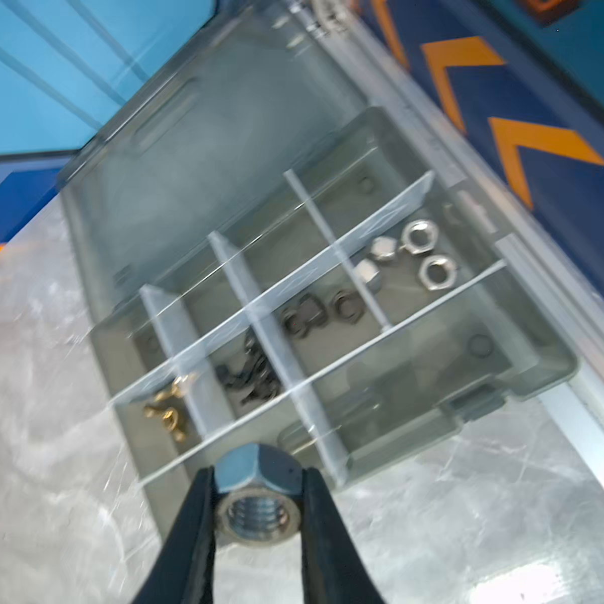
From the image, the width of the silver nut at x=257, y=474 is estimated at 1.9 centimeters.
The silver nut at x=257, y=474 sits 7.7 centimeters from the camera.
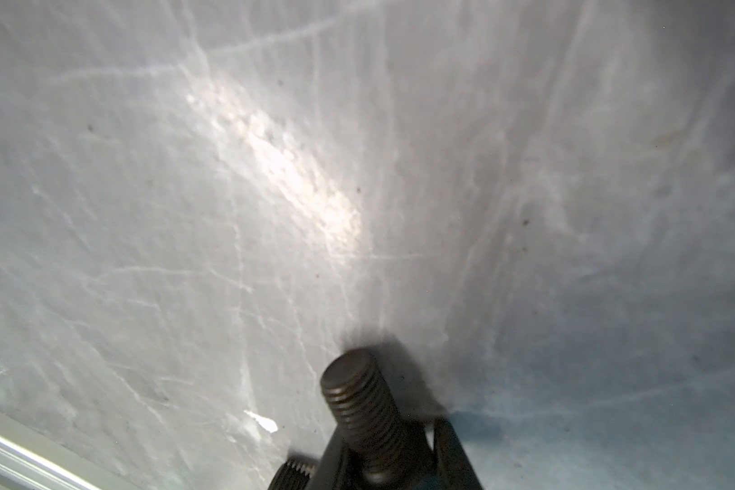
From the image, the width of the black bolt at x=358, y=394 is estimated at 1.5 centimeters.
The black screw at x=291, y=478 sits 11.7 centimeters from the camera.
